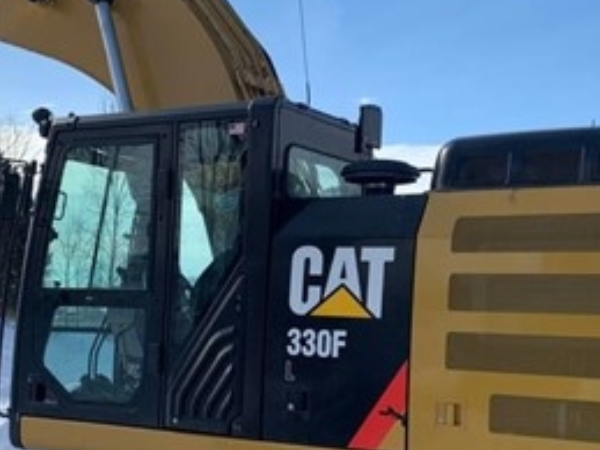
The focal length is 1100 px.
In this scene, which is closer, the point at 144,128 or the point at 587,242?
the point at 587,242

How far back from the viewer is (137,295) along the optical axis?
5122mm

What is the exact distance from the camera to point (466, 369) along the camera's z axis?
167 inches

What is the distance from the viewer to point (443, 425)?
4.27 m

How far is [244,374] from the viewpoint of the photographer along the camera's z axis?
474cm

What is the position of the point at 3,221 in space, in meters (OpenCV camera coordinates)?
(-1.45, -0.01, 5.39)

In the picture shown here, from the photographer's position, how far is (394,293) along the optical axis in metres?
4.44

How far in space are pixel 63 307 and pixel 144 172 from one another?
791 mm

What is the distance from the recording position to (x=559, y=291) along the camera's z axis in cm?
410

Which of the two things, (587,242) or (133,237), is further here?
(133,237)

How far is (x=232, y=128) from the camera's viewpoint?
5.01 m

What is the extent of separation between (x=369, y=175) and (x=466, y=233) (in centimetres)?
56

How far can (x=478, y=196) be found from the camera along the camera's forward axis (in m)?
4.42

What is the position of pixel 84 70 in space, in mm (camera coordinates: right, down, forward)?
(-1276, -907, 6580)

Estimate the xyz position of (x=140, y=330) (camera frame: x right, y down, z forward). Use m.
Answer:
(-0.75, 0.49, 5.10)

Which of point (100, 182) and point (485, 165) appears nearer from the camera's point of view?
point (485, 165)

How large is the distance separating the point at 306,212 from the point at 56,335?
4.92 ft

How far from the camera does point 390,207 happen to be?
4.60m

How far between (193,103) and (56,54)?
3.15 ft

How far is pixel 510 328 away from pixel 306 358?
90 cm

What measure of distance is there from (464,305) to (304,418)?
85 cm
